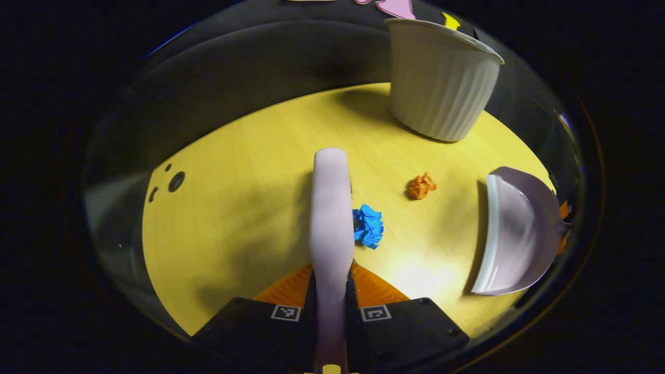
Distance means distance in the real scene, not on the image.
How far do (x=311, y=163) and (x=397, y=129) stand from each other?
17.5cm

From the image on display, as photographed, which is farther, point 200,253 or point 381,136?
point 381,136

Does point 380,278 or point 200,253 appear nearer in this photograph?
point 380,278

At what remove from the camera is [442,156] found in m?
0.231

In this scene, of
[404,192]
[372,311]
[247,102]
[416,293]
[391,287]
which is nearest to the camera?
[372,311]

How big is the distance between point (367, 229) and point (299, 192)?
0.330ft

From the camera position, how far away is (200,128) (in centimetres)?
25.0

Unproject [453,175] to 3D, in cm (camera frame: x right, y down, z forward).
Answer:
(18.9, -2.7, 20.9)

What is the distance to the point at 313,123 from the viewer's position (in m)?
0.281

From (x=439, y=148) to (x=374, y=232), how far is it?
0.214 metres

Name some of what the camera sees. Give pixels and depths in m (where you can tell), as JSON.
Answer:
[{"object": "dustpan", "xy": [514, 239]}, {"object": "pale lilac broom", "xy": [331, 207]}, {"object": "yellow table", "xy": [233, 218], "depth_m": 0.191}, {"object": "blue paper scrap", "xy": [368, 225], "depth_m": 0.155}, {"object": "white ribbed garbage bin", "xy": [439, 78]}, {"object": "orange scrap", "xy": [421, 186], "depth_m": 0.185}]

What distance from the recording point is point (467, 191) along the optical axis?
19.3 centimetres

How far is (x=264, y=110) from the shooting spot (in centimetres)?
32.0

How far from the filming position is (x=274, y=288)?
9.5 centimetres

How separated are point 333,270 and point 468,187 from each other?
9.44 inches

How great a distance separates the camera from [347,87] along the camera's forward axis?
0.372 metres

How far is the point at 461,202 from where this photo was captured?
184mm

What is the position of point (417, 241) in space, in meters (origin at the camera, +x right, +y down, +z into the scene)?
(0.097, 0.066, 0.165)
